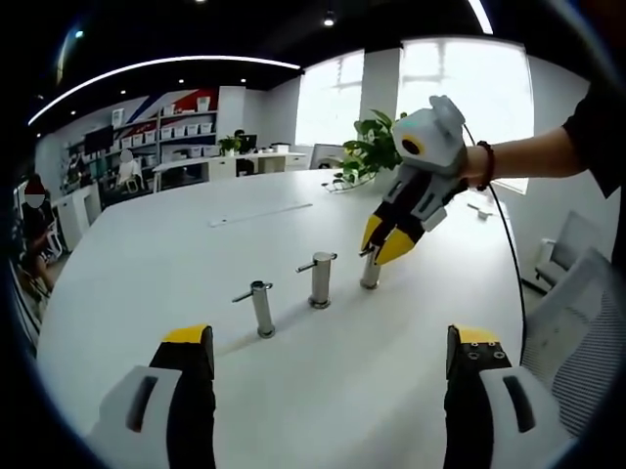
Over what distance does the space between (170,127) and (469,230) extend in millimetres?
5373

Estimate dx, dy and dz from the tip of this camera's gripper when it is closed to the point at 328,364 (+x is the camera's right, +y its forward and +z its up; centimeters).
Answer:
(-0.1, 5.0, -5.7)

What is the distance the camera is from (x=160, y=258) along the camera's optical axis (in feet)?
0.924

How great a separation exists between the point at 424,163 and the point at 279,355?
252mm

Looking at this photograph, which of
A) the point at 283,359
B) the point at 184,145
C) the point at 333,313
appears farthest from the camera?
the point at 184,145

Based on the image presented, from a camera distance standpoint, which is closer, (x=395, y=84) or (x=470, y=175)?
(x=470, y=175)

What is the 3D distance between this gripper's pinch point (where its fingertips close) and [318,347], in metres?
0.084

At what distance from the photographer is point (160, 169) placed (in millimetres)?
2049

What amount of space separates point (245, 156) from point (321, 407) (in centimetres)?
331.6

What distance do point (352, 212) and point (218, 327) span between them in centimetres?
45.7

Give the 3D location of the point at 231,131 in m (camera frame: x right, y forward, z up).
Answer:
(-2.319, 4.219, 2.634)

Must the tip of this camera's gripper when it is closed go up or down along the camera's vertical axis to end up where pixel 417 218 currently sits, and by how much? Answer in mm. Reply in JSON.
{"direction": "up", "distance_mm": 81}

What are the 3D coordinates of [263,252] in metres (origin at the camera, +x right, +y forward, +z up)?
(-0.104, 0.337, -0.023)

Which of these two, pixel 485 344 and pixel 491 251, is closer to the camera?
pixel 485 344

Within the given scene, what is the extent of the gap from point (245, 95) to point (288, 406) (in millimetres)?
5859

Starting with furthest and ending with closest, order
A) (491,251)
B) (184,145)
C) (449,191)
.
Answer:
(184,145) → (491,251) → (449,191)

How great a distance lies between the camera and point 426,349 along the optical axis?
179 millimetres

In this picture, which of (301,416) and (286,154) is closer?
(301,416)

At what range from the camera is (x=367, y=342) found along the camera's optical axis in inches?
7.55

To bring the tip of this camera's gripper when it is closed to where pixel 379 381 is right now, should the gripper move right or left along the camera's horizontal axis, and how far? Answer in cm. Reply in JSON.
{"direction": "right", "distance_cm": 4.4}

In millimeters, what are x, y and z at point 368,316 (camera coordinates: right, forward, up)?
(49, 226, -90)

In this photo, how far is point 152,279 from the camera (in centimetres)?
22.9

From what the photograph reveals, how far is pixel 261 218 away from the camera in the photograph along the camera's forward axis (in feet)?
1.561

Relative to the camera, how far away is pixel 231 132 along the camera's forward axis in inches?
166.64

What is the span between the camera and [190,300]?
214mm

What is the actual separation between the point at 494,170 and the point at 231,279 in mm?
382

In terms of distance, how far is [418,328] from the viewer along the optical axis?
0.679ft
